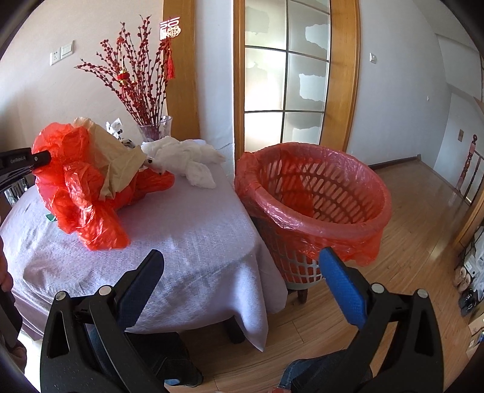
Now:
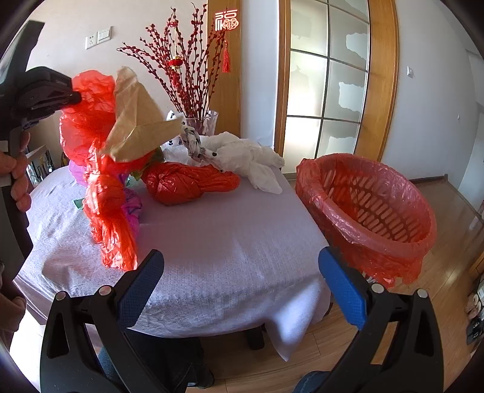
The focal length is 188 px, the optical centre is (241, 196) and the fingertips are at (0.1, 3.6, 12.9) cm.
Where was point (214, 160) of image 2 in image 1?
[153, 164]
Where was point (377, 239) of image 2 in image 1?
[312, 222]
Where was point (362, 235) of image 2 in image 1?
[293, 220]
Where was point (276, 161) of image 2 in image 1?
[216, 157]
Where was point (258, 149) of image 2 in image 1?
[194, 149]
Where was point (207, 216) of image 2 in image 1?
[148, 214]
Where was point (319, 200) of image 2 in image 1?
[251, 190]
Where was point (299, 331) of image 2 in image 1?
[257, 319]
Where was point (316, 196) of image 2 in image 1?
[249, 186]
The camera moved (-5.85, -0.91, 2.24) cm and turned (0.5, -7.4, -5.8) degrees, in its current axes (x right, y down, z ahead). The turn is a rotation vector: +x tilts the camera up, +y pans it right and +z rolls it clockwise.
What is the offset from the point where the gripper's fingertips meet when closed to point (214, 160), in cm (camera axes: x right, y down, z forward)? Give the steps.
In image 1: (153, 164)
Lens distortion: too large to triangulate
Depth ≈ 24.6 cm
Right of the camera ≈ -3.6 cm
Down from the camera ≈ -4.9 cm
From the fingertips = (right, down, depth) - fingertips = (-3.6, -4.9, 24.6) - (0.1, 3.6, 12.9) = (-3.7, -8.5, 11.7) cm
Between the fingers? no
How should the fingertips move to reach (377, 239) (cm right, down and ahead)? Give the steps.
In image 1: (312, 222)
Lens distortion: too large to triangulate
Depth ≈ 18.1 cm
Right of the camera ≈ 16.8 cm
Down from the camera ≈ 5.3 cm
From the fingertips = (right, down, depth) - fingertips = (16.8, 5.3, 18.1) - (0.1, 3.6, 12.9) = (16.7, 1.7, 5.2) cm
Between the fingers? no
